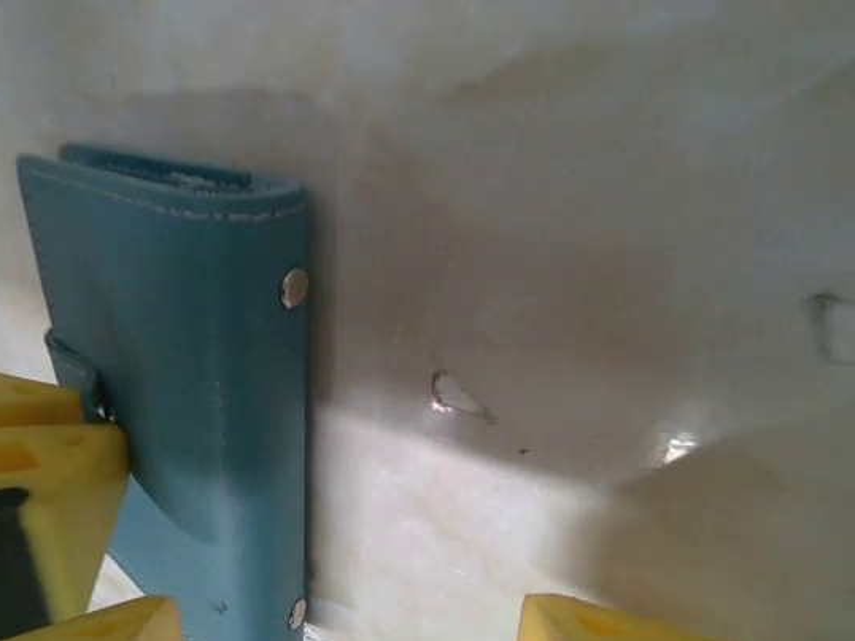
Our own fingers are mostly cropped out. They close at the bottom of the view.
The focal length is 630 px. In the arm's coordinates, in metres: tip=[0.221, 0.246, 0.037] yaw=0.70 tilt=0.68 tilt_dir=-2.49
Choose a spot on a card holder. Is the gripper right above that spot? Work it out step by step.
Card holder: pixel (196, 398)
Going straight down, the gripper lands at: (445, 535)
Gap right in the image: about -0.036 m
Gap up in the image: about 0.026 m
Image right, in the arm's axes = (cos(yaw), sin(yaw)) = (cos(0.70), sin(0.70)) = (0.765, 0.644)
Image up, in the arm's axes = (-sin(yaw), cos(yaw)) = (-0.644, 0.765)
Move = gap right * image right + gap up * image up = -0.036 * (0.765, 0.644) + 0.026 * (-0.644, 0.765) = (-0.044, -0.003) m
New position = tip + move = (0.221, 0.246) + (-0.044, -0.003) = (0.177, 0.243) m
Length of the move = sqrt((-0.044)^2 + (-0.003)^2) = 0.044 m
Lined up (within 0.02 m)? 0.044 >= 0.02, so no
